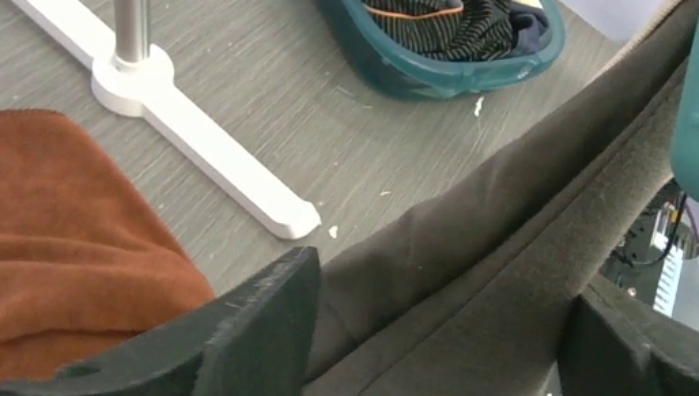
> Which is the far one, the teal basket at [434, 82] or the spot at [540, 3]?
the spot at [540, 3]
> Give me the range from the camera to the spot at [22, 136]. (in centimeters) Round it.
about 45 cm
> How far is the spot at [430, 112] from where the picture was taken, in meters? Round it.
about 0.60 m
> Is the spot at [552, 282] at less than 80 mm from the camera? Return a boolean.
false
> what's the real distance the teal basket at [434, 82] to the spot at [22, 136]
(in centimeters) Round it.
about 32 cm
